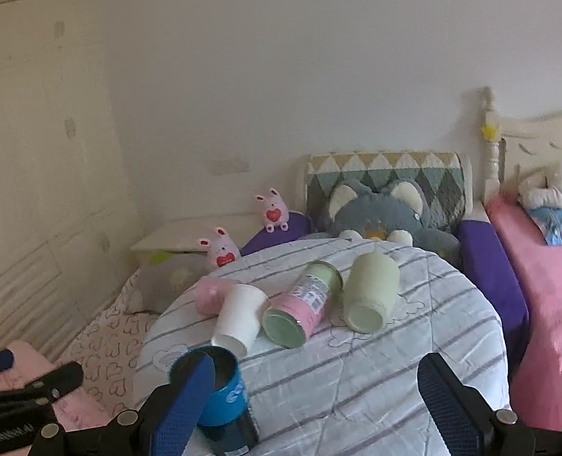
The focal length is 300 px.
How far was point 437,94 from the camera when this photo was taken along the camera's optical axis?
3.563 feet

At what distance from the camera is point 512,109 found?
3.114 ft

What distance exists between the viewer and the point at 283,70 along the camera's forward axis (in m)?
1.33

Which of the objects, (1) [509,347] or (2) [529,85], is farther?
(2) [529,85]

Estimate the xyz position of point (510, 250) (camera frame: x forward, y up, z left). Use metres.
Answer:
(0.761, -0.042, -0.725)

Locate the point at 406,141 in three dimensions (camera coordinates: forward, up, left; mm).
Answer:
(1231, 406, -541)

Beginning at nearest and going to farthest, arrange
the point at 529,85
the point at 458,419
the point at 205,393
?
the point at 458,419
the point at 205,393
the point at 529,85

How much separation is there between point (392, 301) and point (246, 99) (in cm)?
138.7

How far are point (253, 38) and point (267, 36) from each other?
0.08m

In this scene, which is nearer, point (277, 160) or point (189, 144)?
point (277, 160)

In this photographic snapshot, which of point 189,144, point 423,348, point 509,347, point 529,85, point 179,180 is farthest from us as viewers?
point 179,180

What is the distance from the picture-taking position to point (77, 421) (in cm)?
55.1

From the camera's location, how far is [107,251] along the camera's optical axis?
1897 mm

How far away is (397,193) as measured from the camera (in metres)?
1.06

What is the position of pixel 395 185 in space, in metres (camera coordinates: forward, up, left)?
(1.073, 0.170, -0.422)

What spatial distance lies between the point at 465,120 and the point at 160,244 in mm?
1684

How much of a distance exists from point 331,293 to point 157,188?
1855 mm

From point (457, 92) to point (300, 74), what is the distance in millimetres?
711

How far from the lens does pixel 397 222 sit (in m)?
1.02

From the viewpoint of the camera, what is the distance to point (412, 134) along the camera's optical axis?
1206 mm

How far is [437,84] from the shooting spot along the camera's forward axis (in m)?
1.07

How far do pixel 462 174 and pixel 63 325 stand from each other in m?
2.34
